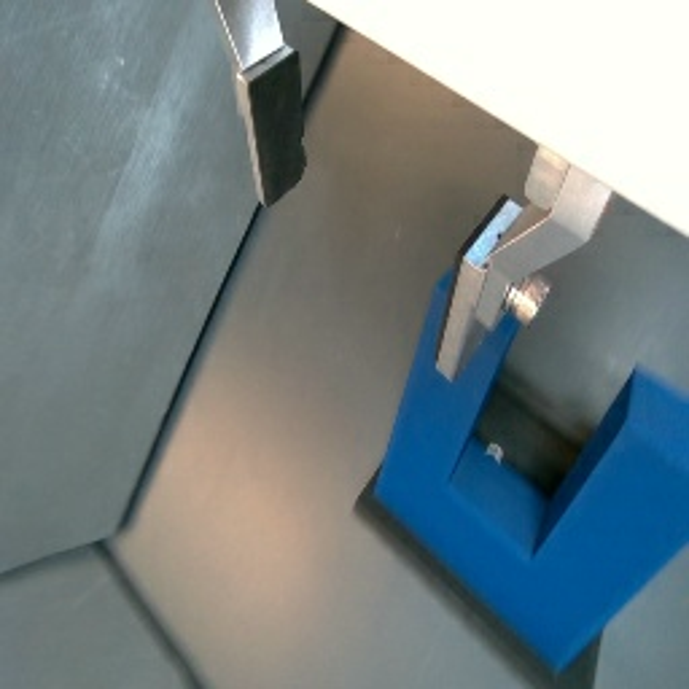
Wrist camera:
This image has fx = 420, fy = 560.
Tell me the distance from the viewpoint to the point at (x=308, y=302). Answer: Roughly 28.0cm from the viewpoint.
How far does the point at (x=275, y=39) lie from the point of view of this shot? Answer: It's roughly 12.7cm from the lens.
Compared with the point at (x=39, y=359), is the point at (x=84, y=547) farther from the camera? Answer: yes
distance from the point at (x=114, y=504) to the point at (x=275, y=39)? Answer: My estimate is 27.6cm.
